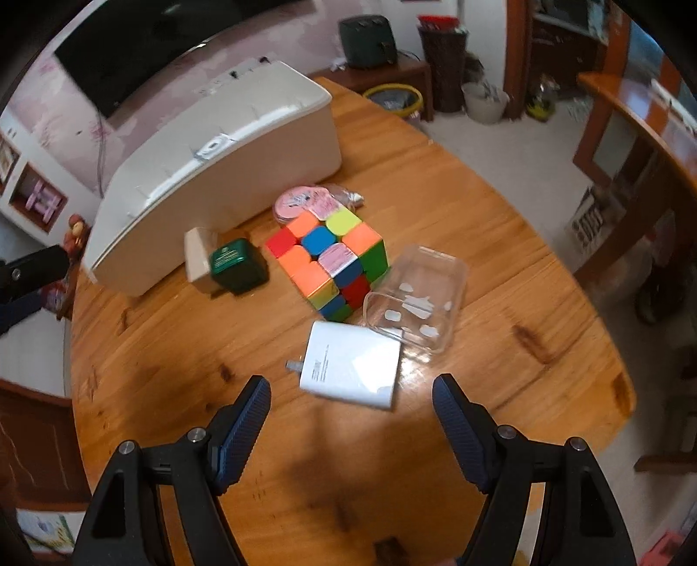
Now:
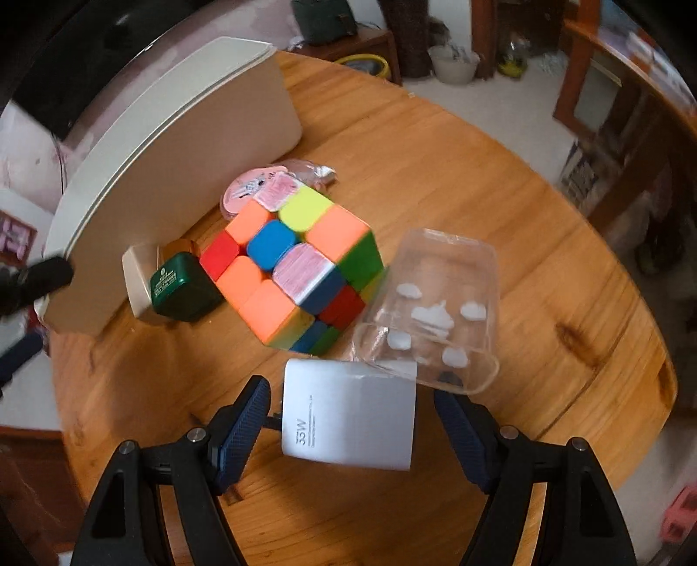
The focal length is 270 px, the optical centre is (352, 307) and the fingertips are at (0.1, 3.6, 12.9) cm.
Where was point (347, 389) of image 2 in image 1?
[353, 343]
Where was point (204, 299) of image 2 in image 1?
[253, 276]
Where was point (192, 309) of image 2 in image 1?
[240, 284]
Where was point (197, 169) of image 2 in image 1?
[255, 180]
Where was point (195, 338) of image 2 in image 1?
[236, 306]
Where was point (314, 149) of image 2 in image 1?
[349, 178]
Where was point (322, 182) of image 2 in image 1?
[353, 205]
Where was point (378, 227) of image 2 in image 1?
[389, 242]
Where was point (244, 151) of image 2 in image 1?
[295, 172]
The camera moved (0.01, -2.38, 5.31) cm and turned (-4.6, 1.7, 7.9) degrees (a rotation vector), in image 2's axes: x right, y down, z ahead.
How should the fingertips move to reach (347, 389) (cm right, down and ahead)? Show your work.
In image 1: (353, 343)
Lens distortion: small
Corrected for the turn = (353, 343) rotated by (4.6, -1.7, -7.9) degrees = (348, 321)
Shift in y = 321 - 389 = -68 px
Pixels from centre = 321 - 307 = 14 px
Depth = (focal length · move down - pixels from centre · move ahead) / shift = (270 · (-2.38) - 14 · 5.31) / (-68) = (-642.6 - 74.34) / (-68) = -716.94 / (-68) = 10.5 cm
Right of the camera = (x - centre x) · depth / focal length = (347 - 352) · 10.5 / 270 = -0.2 cm
Down from the camera = (y - centre y) · depth / focal length = (389 - 307) · 10.5 / 270 = 3.2 cm
From the fingertips = (right, down, depth) - fingertips = (-0.2, 3.2, 10.5) - (0.1, 3.6, 12.9) = (-0.3, -0.4, -2.4) cm
Between the fingers? yes
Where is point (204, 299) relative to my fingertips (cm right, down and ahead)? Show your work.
In image 1: (253, 276)
Lens distortion: too large to triangulate
Depth by eye ≈ 14.4 cm
Right of the camera ≈ -8.9 cm
Down from the camera ≈ -0.5 cm
From the fingertips = (right, down, depth) - fingertips = (-8.9, -0.5, 14.4) - (0.1, 3.6, 12.9) = (-9.0, -4.1, 1.5) cm
Between the fingers? no
